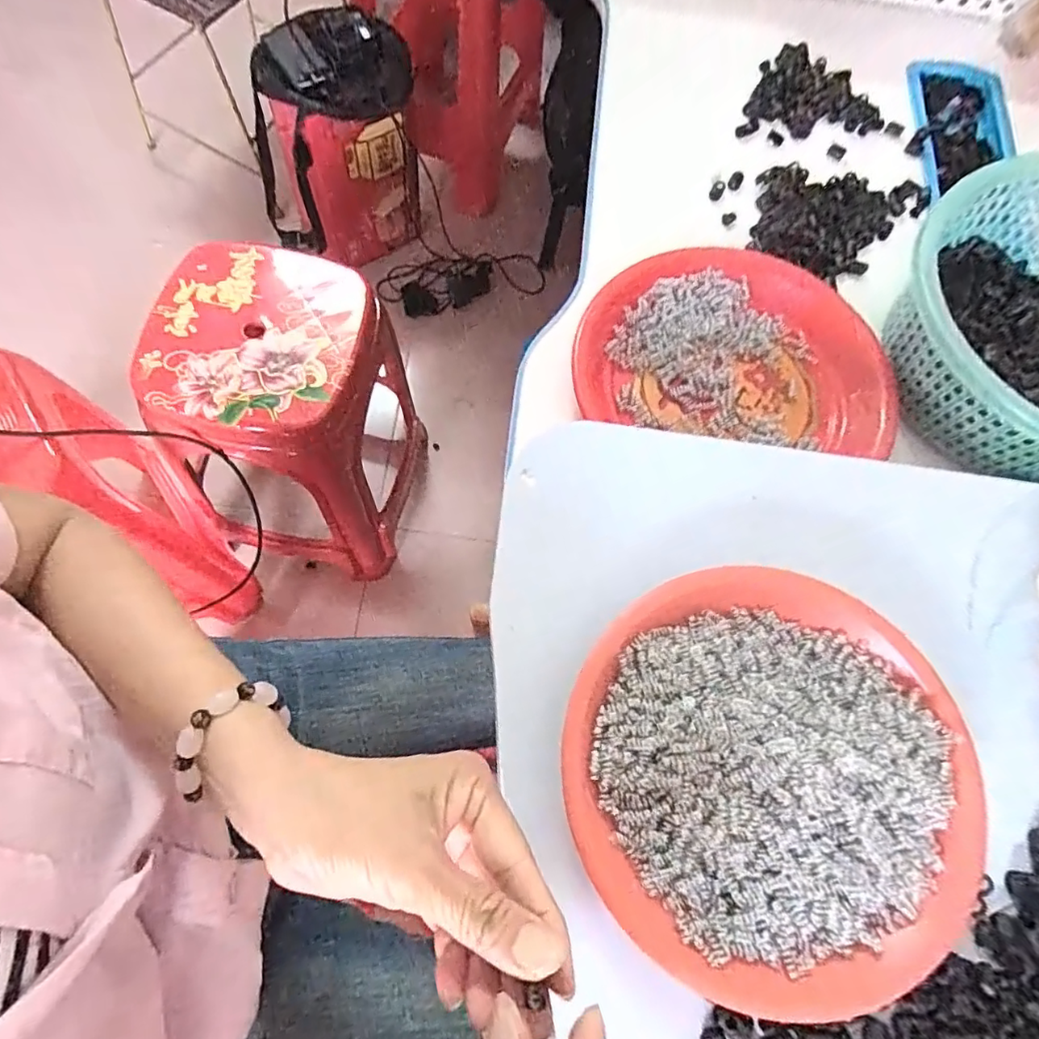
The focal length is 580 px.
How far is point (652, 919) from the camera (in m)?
0.266
